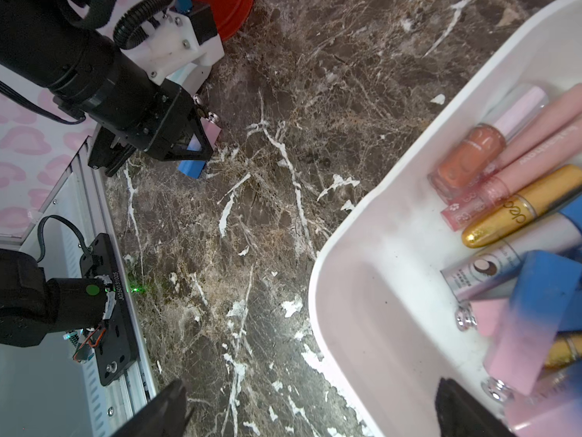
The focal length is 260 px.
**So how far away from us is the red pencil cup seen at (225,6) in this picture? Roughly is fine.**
The camera is 34 cm from the red pencil cup seen at (225,6).

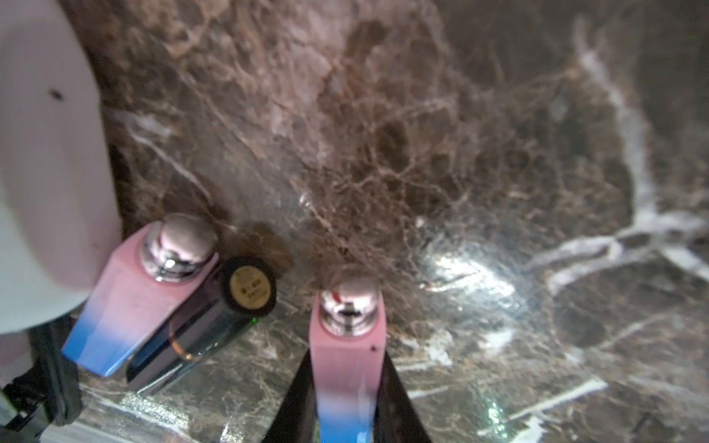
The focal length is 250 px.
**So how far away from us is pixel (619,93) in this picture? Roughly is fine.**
The camera is 5 cm from pixel (619,93).

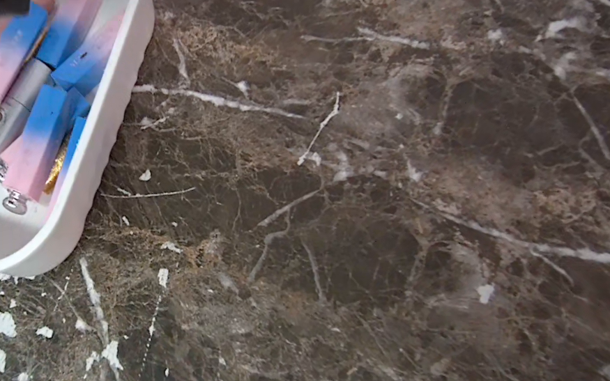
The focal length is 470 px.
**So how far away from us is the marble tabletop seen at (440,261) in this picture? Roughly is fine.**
The camera is 31 cm from the marble tabletop seen at (440,261).

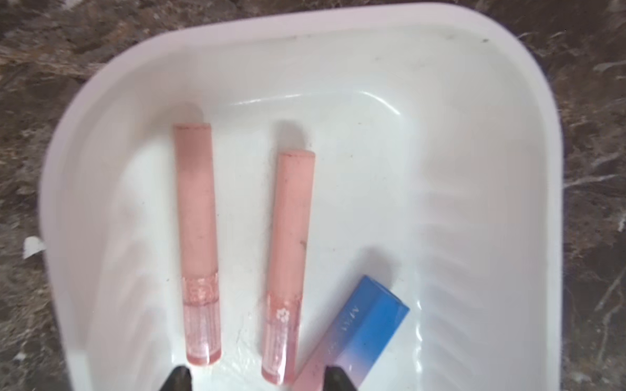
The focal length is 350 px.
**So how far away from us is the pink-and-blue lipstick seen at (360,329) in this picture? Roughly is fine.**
The camera is 17 cm from the pink-and-blue lipstick seen at (360,329).

